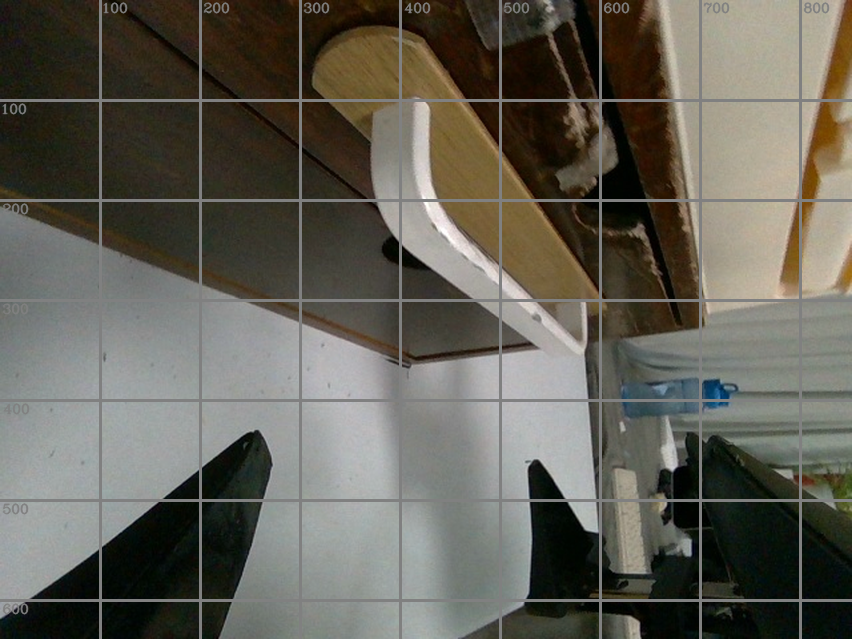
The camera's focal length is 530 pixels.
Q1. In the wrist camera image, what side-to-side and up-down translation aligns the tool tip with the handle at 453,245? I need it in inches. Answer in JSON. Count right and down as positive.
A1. {"right_in": -0.1, "down_in": -0.8}

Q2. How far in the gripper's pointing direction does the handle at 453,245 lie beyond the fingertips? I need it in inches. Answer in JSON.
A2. {"estimate_in": 1.9}

